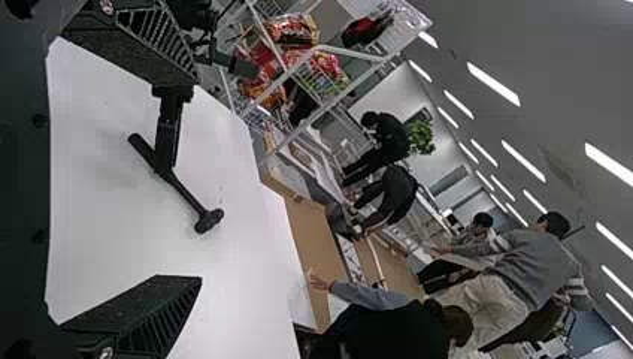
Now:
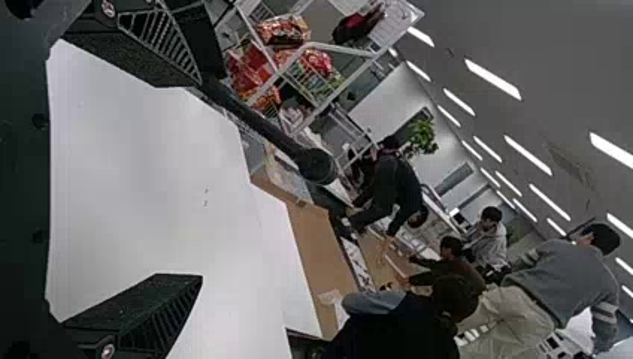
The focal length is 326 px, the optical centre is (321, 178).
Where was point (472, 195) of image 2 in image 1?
[466, 197]
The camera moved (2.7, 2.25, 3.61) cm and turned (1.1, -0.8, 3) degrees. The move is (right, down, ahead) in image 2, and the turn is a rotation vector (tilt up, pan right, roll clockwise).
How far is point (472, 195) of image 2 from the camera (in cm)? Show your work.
Same point in image 1: (466, 197)
Lens distortion: small
Corrected for the turn = (466, 197) rotated by (-1.1, 0.8, -3) degrees = (473, 196)
Disparity in x = 473 − 472 = 1 px, too small to triangulate
Depth by eye ≈ 733.5 cm
